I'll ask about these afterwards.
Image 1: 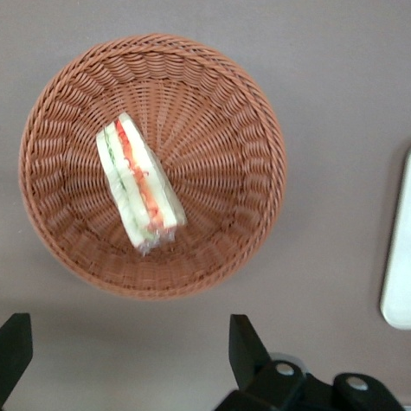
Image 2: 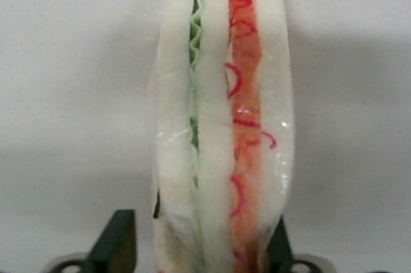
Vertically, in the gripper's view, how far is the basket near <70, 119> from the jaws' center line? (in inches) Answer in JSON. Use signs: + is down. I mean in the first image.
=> {"down_in": -4.7}
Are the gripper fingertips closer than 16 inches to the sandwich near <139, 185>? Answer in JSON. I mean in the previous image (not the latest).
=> {"estimate": true}
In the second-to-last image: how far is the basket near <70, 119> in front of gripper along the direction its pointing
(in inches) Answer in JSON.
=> {"estimate_in": 9.7}
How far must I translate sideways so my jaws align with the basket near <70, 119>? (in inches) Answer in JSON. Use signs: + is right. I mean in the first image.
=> {"right_in": -3.4}
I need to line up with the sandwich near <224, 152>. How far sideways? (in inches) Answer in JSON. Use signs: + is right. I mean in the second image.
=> {"right_in": 0.4}
